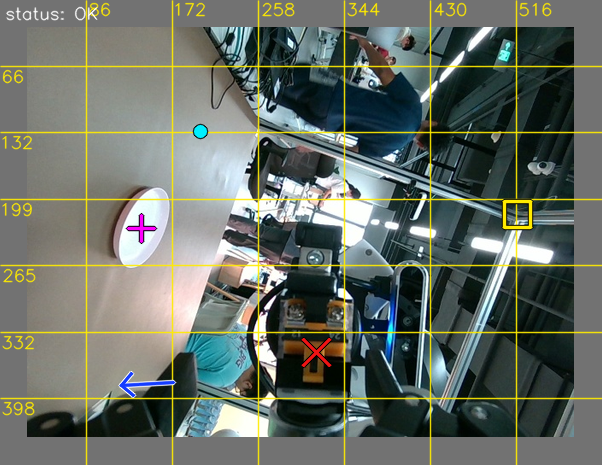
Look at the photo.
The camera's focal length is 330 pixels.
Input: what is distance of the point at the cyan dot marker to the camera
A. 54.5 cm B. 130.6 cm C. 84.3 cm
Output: C
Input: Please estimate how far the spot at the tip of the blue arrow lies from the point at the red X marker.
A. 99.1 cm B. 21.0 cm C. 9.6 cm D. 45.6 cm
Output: A
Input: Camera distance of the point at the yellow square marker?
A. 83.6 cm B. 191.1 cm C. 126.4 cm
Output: C
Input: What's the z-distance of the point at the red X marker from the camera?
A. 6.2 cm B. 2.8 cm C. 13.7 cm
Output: C
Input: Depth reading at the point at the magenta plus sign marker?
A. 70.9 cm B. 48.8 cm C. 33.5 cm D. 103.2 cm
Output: A
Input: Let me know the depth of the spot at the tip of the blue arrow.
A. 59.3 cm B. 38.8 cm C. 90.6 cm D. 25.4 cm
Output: C
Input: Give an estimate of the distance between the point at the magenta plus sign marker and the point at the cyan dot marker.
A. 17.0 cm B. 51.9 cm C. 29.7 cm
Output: C
